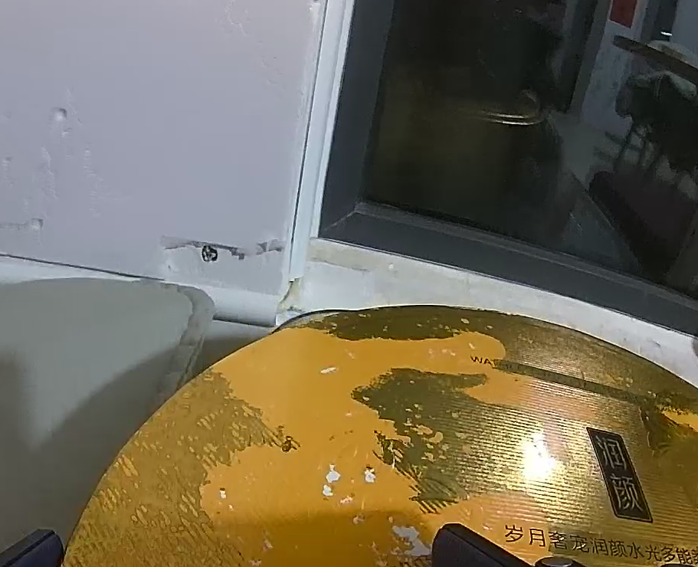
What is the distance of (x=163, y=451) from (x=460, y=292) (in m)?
0.405

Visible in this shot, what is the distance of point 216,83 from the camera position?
36.6 centimetres

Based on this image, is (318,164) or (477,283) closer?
(318,164)

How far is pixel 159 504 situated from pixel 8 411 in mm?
172

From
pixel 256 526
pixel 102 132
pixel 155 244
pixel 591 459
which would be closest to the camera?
pixel 256 526

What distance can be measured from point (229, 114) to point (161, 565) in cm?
31.9

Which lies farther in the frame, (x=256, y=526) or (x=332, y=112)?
(x=332, y=112)

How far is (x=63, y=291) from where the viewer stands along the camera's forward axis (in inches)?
13.78

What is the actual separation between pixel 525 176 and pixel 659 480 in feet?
1.244

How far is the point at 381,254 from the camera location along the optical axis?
534mm

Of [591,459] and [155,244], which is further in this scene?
[155,244]

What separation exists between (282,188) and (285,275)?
0.242ft

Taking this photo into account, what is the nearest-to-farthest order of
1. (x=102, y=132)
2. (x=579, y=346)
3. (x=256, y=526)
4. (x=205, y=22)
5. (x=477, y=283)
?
(x=256, y=526) < (x=579, y=346) < (x=205, y=22) < (x=102, y=132) < (x=477, y=283)

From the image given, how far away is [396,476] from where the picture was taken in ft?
0.541

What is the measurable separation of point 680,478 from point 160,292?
330 millimetres

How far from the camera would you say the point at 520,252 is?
548 millimetres

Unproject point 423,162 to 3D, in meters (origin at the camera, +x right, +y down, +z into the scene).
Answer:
(0.071, -0.113, 0.523)

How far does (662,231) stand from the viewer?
53.8 centimetres

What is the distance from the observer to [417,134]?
50.7 cm

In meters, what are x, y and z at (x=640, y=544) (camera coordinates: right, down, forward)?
(0.105, 0.083, 0.165)

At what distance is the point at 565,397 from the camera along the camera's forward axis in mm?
219

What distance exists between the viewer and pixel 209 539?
13.0cm

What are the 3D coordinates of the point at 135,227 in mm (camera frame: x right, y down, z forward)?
(-164, -48, 424)
